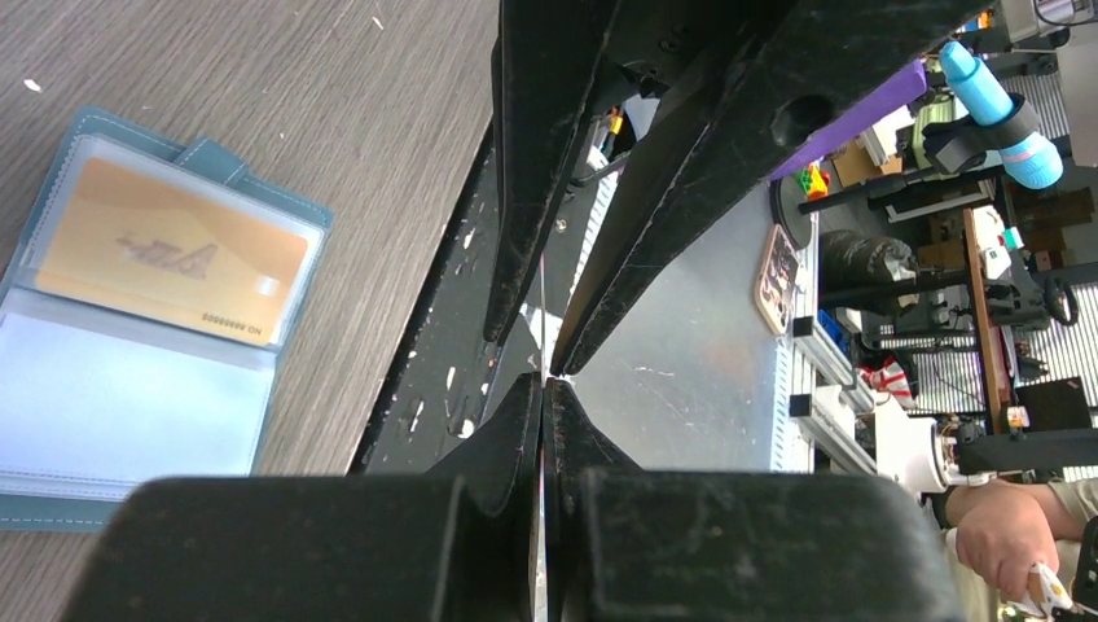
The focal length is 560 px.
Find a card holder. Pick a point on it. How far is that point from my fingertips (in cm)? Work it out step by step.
Where the fingertips would meet: at (536, 382), depth: about 14.9 cm
Card holder: at (130, 402), depth: about 21.7 cm
Ahead = object depth - fingertip depth = 21.7 - 14.9 = 6.8 cm
Right of the fingertips: about -16.1 cm
Down from the fingertips: about 1.7 cm
Distance = sqrt(ahead^2 + right^2 + down^2) = sqrt(6.8^2 + (-16.1)^2 + 1.7^2) = 17.6 cm
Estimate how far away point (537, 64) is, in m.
0.091
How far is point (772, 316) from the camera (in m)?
0.690
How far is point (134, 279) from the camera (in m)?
0.222
